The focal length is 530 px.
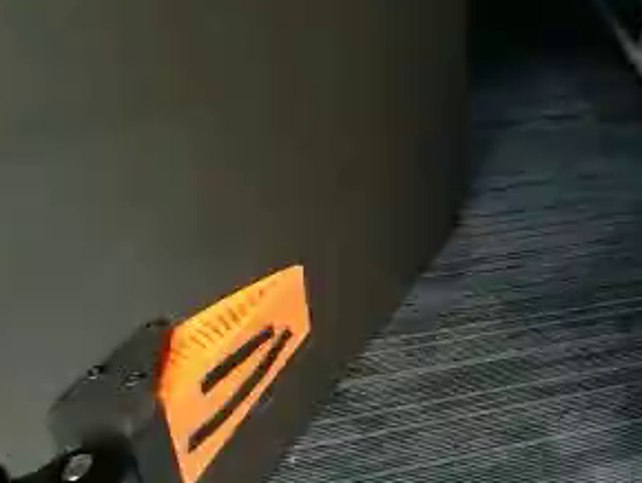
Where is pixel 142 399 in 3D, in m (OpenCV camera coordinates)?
(-0.036, 0.033, 0.139)

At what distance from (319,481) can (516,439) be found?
1.158ft

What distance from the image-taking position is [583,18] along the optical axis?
1.750 m

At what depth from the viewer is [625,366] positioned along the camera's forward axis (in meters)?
0.994

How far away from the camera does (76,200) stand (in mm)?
577

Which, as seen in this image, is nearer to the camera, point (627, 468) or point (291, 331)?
point (291, 331)

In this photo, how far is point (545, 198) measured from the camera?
127.8 centimetres

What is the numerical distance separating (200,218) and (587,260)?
0.867 m

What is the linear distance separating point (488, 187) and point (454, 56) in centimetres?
44.6

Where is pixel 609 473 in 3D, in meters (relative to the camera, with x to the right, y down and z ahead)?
(0.503, 0.418, 0.901)

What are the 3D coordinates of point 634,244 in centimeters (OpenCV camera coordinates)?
(73.5, 2.3, 113.8)

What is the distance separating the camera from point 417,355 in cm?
112.0

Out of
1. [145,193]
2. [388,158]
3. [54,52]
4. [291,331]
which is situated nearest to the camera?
[291,331]

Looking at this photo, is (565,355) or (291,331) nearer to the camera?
(291,331)

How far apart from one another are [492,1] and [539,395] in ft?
5.180

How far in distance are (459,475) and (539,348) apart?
0.282 meters

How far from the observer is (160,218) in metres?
0.664

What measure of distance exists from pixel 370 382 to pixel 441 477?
22.3 cm

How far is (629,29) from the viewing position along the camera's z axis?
5.352ft

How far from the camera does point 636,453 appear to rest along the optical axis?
905mm

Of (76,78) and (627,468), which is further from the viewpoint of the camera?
(627,468)

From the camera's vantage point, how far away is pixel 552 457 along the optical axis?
3.096 ft

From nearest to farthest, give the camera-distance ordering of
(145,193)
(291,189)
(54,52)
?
(54,52) → (145,193) → (291,189)
